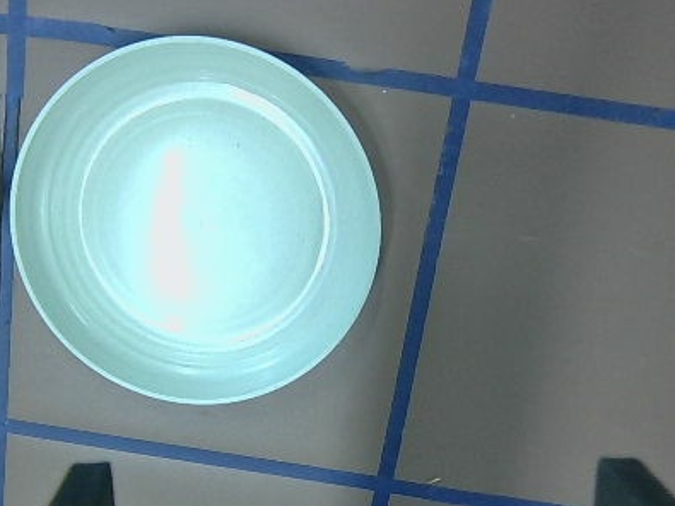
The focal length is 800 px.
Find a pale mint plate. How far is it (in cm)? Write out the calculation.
Position in the image: (197, 212)
Opposite edges: (11, 219), (380, 219)
Size in the image = 380 − 11 = 369 px
True size ≈ 19.5 cm
Distance = focal length × true size / size in the image = 800 × 19.5 / 369 = 42.3 cm
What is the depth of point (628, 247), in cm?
43.5
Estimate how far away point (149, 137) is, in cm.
42.5
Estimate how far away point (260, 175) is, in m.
0.429
